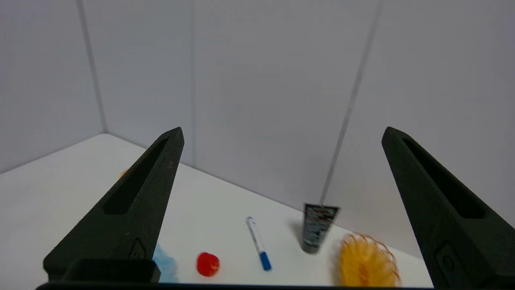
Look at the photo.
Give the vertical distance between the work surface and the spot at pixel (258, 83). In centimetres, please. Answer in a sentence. Measured up from the work surface, the spot at pixel (258, 83) is at 31.6 centimetres.
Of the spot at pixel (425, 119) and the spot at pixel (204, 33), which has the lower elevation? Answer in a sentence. The one that's lower is the spot at pixel (425, 119).
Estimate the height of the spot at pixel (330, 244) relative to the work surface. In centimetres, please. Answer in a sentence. Measured up from the work surface, the spot at pixel (330, 244) is at 0.0 centimetres.
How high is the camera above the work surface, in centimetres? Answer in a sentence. The lens's height over the work surface is 49.7 centimetres.
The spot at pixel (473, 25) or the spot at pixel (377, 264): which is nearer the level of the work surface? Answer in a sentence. The one that's lower is the spot at pixel (377, 264).
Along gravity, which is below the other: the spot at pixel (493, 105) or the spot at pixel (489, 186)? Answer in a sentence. Of the spot at pixel (493, 105) and the spot at pixel (489, 186), the spot at pixel (489, 186) is lower.
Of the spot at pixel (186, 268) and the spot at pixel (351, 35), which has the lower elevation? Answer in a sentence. Of the spot at pixel (186, 268) and the spot at pixel (351, 35), the spot at pixel (186, 268) is lower.
